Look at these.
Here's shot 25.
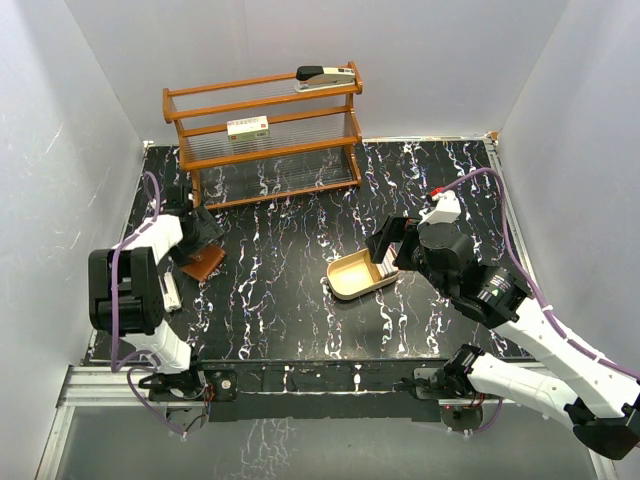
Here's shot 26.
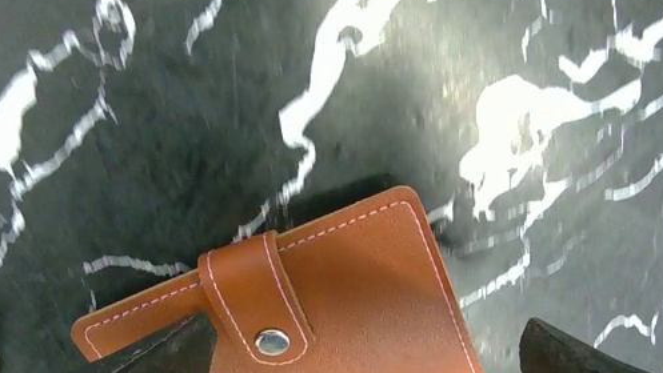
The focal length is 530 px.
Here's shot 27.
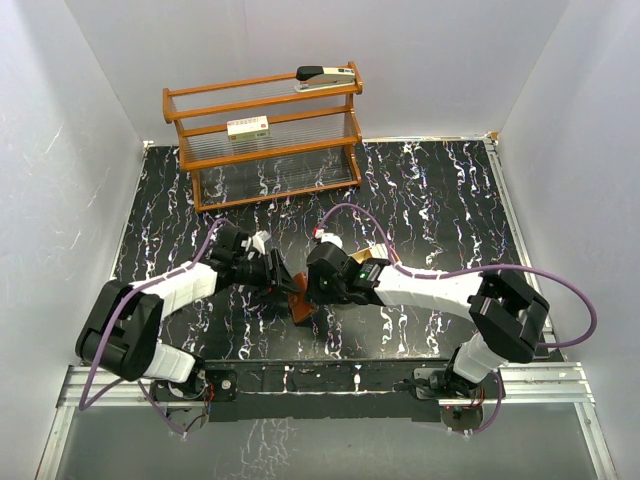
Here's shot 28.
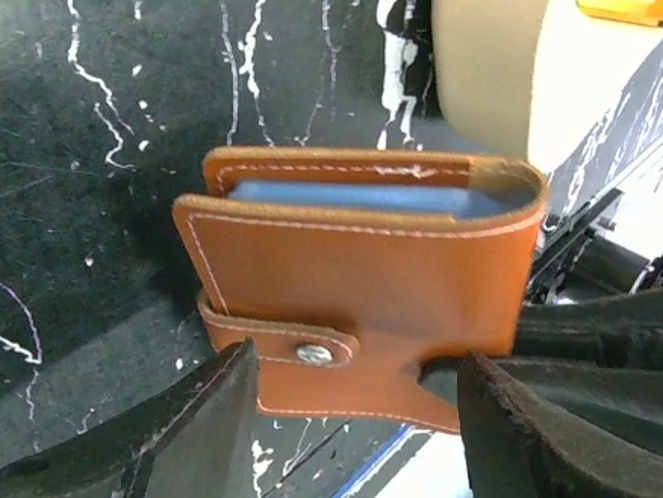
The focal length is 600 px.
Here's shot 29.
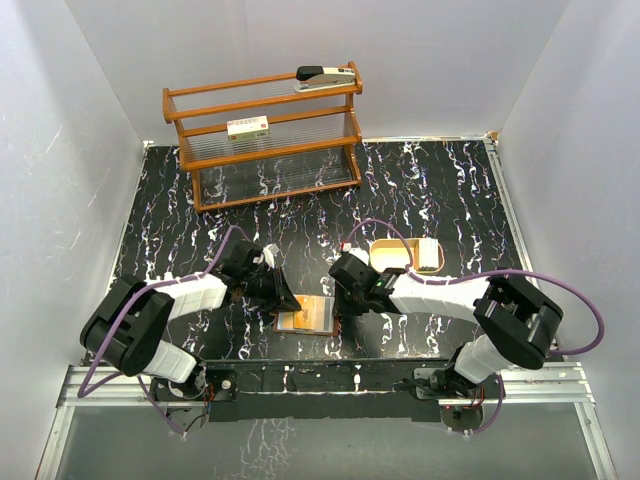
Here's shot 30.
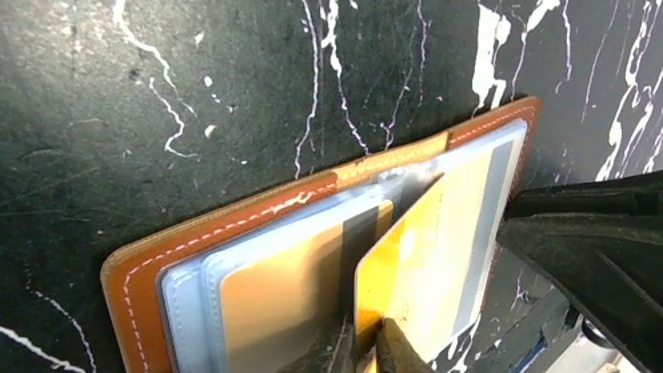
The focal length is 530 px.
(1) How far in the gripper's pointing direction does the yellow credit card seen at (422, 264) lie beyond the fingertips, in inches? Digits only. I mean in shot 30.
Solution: 1
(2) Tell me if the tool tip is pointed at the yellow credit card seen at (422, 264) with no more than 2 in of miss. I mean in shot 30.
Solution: Yes
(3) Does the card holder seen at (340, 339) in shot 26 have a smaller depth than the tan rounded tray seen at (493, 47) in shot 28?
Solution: Yes
